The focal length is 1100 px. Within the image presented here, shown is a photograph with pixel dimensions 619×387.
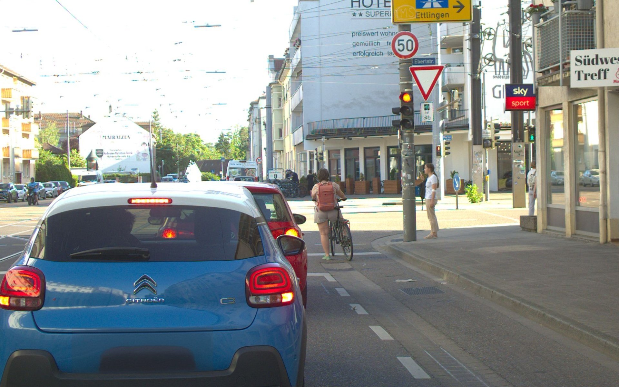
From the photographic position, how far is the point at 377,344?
10103mm

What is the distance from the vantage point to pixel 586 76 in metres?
17.8

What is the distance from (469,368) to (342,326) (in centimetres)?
261

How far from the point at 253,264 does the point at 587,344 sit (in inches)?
188

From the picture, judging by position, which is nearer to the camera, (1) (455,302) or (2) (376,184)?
(1) (455,302)

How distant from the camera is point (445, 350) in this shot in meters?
9.91

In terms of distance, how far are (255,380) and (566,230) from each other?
17.6 m

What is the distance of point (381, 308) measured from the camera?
516 inches

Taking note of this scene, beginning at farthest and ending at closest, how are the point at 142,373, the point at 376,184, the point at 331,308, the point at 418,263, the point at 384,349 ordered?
the point at 376,184
the point at 418,263
the point at 331,308
the point at 384,349
the point at 142,373

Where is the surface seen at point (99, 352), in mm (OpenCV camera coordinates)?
(-1034, 802, 5491)

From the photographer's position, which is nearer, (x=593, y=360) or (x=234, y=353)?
(x=234, y=353)

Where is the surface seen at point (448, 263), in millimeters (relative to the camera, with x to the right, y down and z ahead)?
(2212, 1148, 17255)

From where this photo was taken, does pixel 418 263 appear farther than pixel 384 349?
Yes

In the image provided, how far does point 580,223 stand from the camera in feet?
69.2

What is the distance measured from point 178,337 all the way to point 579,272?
10.2 meters

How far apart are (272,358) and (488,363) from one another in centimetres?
397

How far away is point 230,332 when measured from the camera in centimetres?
560

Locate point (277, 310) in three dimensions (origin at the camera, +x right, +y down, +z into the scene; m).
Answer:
(-0.16, 0.62, 5.76)

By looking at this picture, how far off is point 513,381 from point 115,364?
378 cm

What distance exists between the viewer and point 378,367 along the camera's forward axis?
8960 mm

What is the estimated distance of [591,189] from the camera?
21054 millimetres

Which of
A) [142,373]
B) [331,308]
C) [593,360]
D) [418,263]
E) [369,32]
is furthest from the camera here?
[369,32]

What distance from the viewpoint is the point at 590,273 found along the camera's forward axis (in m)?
14.7
